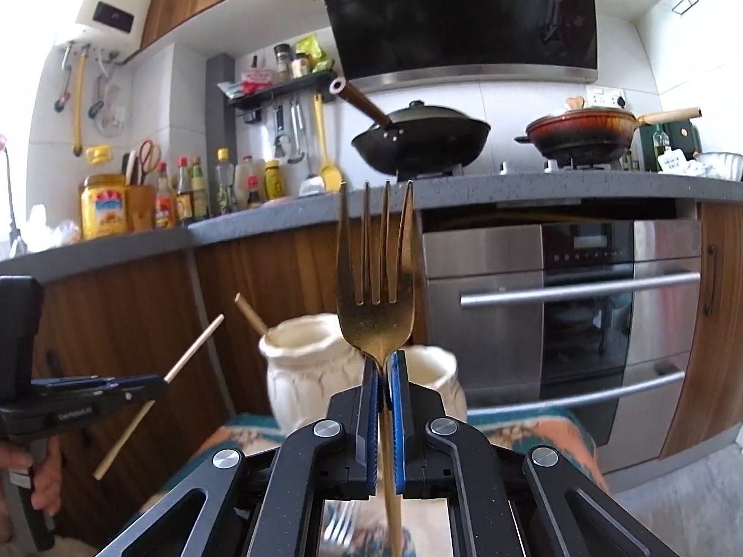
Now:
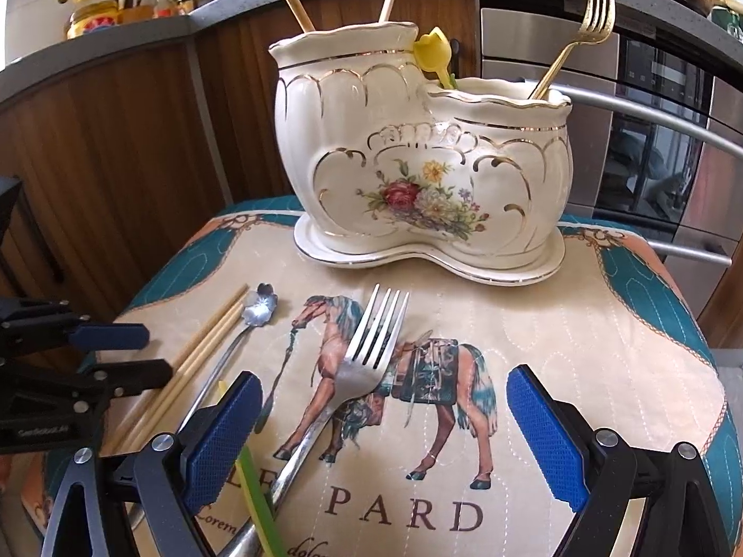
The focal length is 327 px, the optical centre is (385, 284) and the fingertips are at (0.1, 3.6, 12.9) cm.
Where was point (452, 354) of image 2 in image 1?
[391, 534]
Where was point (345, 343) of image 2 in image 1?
[323, 530]
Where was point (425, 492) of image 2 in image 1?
out of view
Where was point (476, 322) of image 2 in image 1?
[409, 512]
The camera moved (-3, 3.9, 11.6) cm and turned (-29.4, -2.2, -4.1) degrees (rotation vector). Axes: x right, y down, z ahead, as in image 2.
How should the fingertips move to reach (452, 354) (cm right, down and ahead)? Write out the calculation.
Same point in image 1: (391, 534)
Lens distortion: too large to triangulate
Depth ≈ 16.2 cm
Right of the camera ≈ 3.4 cm
Down from the camera ≈ 3.6 cm
Offset = (right, down, depth) − fingertips = (3.4, 3.6, 16.2) − (0.1, 3.6, 12.9) = (3.3, 0.0, 3.3) cm
Between the fingers? no
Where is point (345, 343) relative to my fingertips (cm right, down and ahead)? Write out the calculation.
Same point in image 1: (323, 530)
Lens distortion: too large to triangulate
Depth ≈ 17.3 cm
Right of the camera = (x − centre x) × depth / focal length = (345 − 385) × 17.3 / 327 = -2.1 cm
Down from the camera = (y − centre y) × depth / focal length = (343 − 284) × 17.3 / 327 = 3.1 cm
Offset = (right, down, depth) − fingertips = (-2.1, 3.1, 17.3) − (0.1, 3.6, 12.9) = (-2.2, -0.5, 4.4) cm
Between the fingers? no
